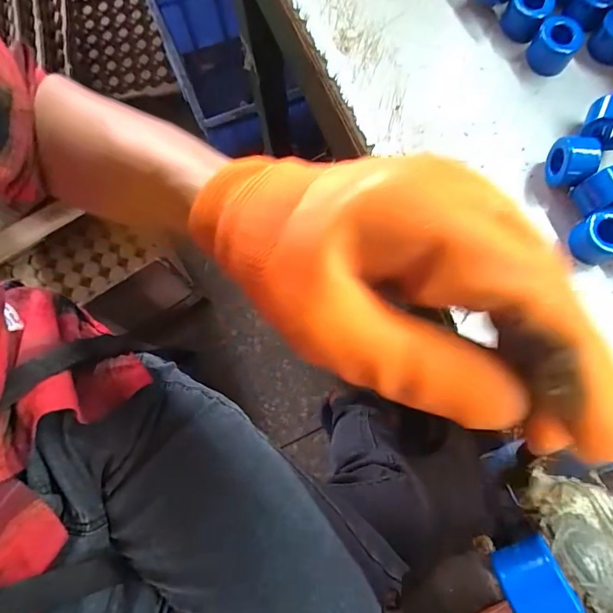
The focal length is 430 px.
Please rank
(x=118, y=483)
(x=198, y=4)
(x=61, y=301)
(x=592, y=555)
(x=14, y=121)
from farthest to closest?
(x=198, y=4)
(x=61, y=301)
(x=118, y=483)
(x=14, y=121)
(x=592, y=555)

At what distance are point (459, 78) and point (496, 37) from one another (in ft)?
0.150

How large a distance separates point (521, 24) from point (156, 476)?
425mm

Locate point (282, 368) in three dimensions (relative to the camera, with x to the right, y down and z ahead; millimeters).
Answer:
(-52, 142, 958)

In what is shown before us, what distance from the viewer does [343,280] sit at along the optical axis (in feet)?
0.462

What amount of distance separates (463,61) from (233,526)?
372mm

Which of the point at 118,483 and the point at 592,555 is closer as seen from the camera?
the point at 592,555

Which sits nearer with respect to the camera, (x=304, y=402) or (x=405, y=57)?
(x=405, y=57)

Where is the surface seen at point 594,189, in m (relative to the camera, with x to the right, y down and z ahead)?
(0.166, -0.067, 0.242)

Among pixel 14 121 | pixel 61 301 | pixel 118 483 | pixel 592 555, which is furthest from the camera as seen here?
pixel 61 301

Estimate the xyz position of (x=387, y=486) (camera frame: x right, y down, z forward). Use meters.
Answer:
(0.087, 0.194, 0.444)

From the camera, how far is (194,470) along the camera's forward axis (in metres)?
0.350

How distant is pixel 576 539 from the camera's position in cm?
13.7

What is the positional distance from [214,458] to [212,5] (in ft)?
2.989

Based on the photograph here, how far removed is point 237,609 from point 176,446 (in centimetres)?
13.2

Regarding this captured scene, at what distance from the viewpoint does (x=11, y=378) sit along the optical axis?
1.127ft

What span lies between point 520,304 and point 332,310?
5.5cm

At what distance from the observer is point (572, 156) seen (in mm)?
242

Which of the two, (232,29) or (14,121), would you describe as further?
(232,29)

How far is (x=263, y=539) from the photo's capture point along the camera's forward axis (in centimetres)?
32.5

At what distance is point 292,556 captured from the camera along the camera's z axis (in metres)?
0.321

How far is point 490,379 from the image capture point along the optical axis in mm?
127

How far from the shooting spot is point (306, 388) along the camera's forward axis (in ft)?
3.090
